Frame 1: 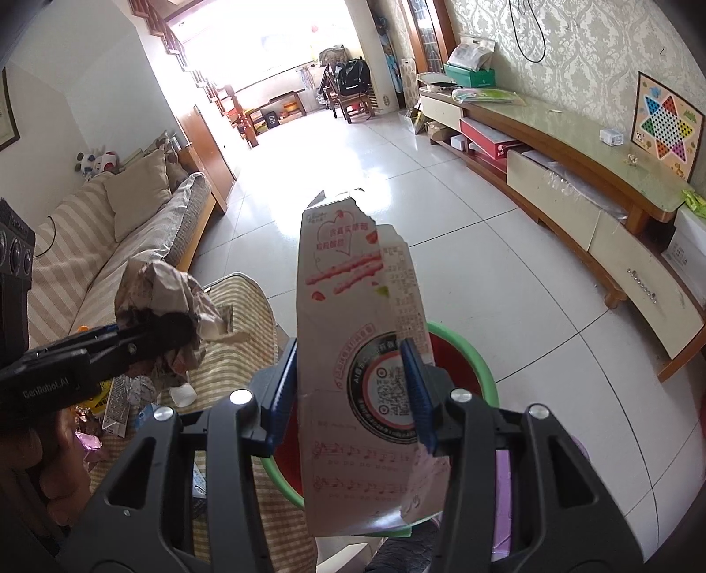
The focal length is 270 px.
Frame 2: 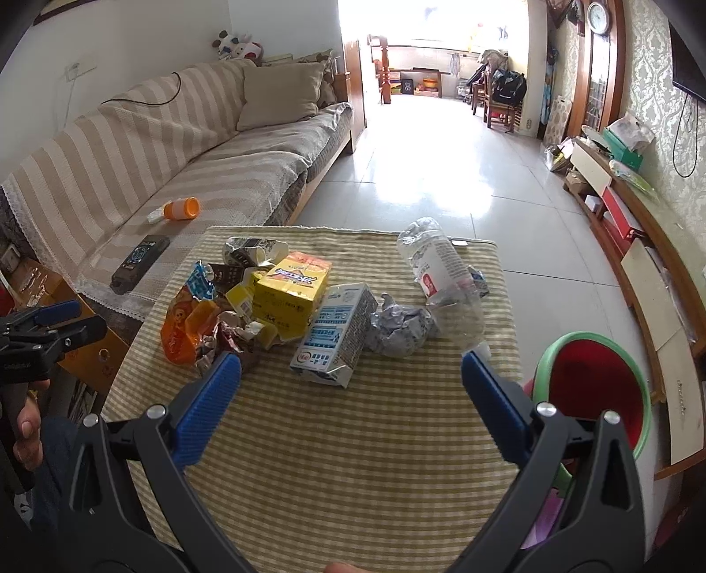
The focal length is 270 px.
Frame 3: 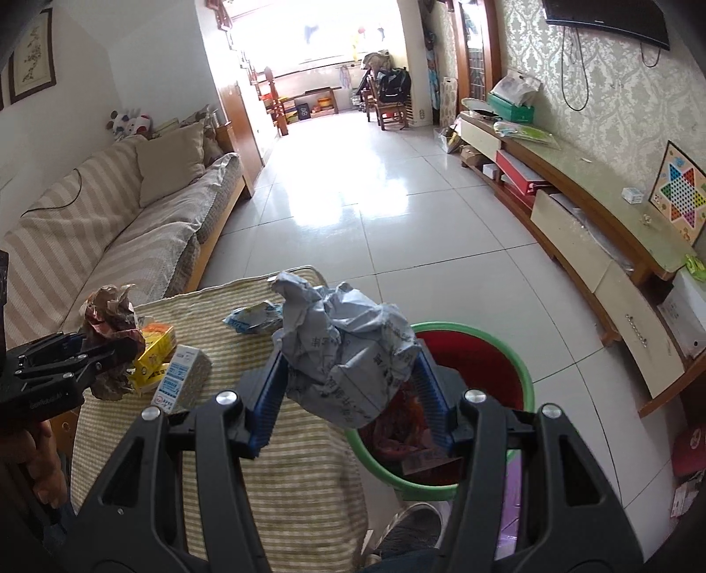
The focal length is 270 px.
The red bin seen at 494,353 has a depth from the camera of 0.34 meters.
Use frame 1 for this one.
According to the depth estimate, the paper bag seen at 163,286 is 0.11 meters from the camera.
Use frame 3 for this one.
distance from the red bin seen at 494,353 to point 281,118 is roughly 3.70 meters
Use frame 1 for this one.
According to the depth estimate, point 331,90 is 2.72 meters from the camera.
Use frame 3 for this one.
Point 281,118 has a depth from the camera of 3.09 meters.
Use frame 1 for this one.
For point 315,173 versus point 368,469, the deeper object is point 315,173.
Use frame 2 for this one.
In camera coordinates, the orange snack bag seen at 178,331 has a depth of 0.28 meters.
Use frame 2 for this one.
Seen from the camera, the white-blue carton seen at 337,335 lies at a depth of 0.26 meters.
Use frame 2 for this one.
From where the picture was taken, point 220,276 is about 0.38 meters away.
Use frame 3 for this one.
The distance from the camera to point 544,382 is 0.63 meters.
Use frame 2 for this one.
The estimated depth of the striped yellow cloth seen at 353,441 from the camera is 0.23 meters.
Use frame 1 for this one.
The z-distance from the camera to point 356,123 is 2.49 meters.
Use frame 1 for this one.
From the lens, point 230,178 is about 2.20 meters away.
